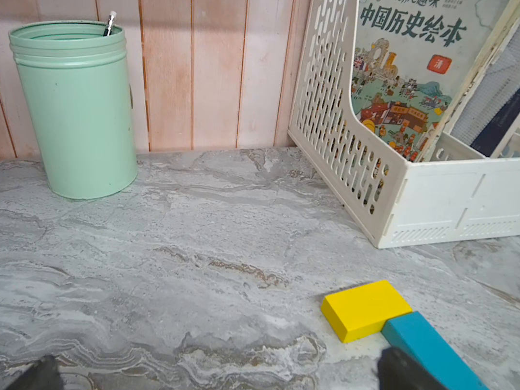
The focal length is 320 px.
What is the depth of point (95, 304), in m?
0.26
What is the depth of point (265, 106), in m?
0.49
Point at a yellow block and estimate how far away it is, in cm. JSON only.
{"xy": [359, 310], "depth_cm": 24.2}
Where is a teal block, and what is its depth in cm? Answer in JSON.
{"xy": [410, 332], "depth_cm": 22.9}
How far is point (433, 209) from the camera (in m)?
0.30
